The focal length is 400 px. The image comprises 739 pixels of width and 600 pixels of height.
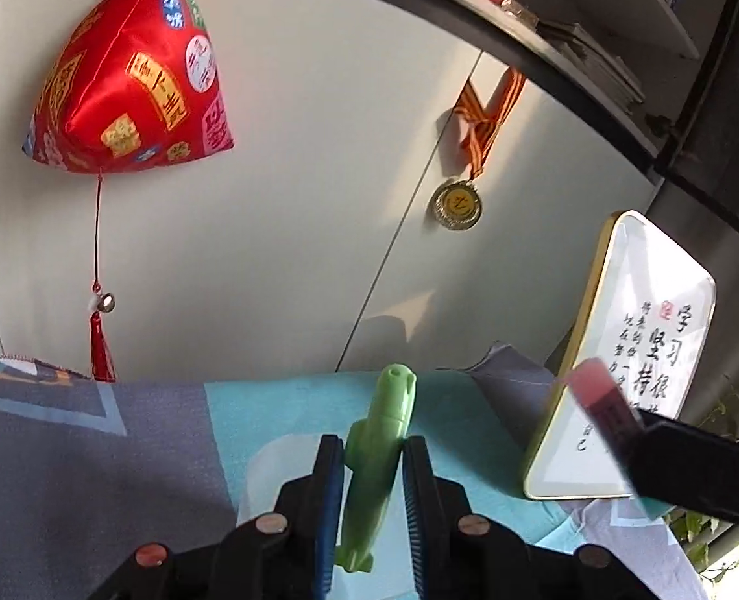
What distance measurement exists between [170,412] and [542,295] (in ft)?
2.20

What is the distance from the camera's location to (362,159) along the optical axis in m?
0.43

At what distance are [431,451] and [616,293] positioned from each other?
0.613ft

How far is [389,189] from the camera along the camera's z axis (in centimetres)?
46.5

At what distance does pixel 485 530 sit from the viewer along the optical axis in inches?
2.75

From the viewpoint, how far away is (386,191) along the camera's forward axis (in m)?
0.46

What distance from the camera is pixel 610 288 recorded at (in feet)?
0.84

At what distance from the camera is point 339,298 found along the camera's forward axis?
1.769 ft

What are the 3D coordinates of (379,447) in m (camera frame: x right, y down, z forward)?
(0.003, 0.043, 0.111)

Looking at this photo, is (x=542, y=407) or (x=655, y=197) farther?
(x=655, y=197)

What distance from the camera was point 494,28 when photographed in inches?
15.30

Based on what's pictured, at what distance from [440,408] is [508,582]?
11.16 inches

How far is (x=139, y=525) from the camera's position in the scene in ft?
0.52

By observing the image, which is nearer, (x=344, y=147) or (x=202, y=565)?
(x=202, y=565)

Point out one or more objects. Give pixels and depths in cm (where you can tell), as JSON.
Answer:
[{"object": "translucent white container", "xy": [272, 477]}, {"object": "patterned blue-and-grey tablecloth", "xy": [117, 477], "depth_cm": 17.6}, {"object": "white wall", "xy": [279, 217], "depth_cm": 43.4}]

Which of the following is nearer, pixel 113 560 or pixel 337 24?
pixel 113 560

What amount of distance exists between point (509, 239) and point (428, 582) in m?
0.58

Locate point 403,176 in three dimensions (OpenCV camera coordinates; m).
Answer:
(0.040, -0.149, 0.460)
